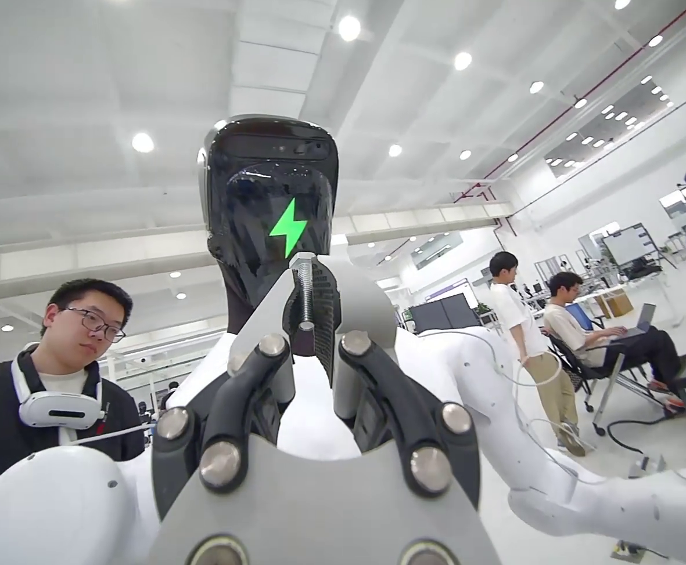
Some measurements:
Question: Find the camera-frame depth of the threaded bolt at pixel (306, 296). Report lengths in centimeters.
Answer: 12.5 cm.

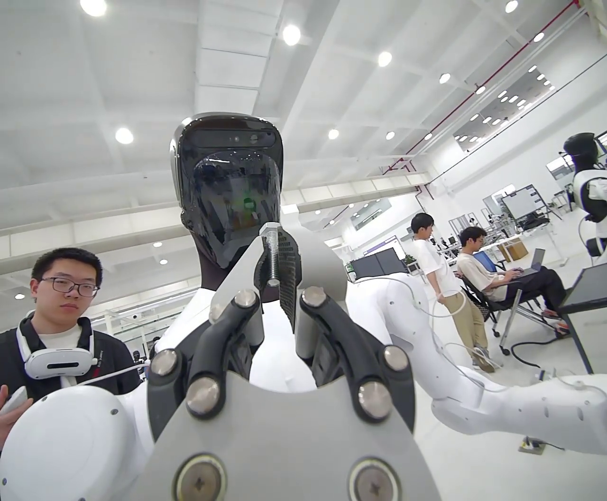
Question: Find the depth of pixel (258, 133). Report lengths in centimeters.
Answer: 30.0 cm.

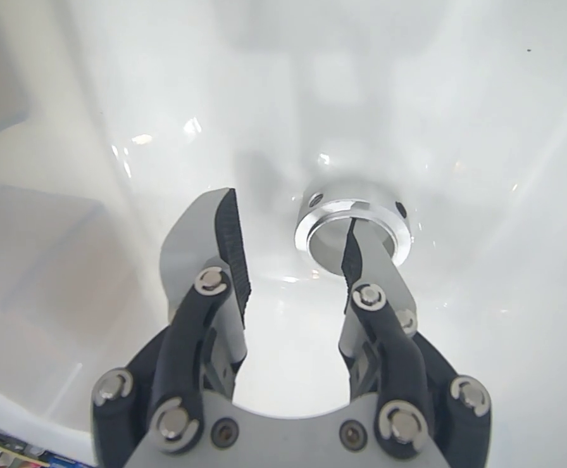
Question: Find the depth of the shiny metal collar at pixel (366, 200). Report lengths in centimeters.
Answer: 11.5 cm.

